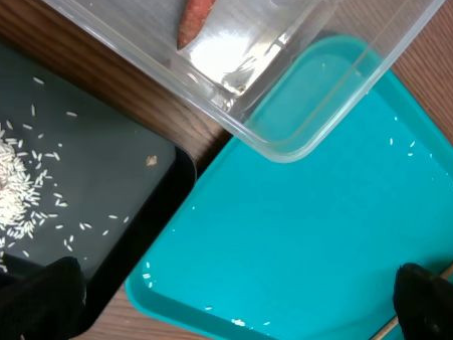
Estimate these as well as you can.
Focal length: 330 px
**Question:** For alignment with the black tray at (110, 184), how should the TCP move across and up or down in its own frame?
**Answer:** Left by 4.0 inches and down by 2.2 inches

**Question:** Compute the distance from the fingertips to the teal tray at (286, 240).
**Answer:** About 9.6 inches

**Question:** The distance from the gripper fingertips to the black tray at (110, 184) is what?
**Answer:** About 7.4 inches

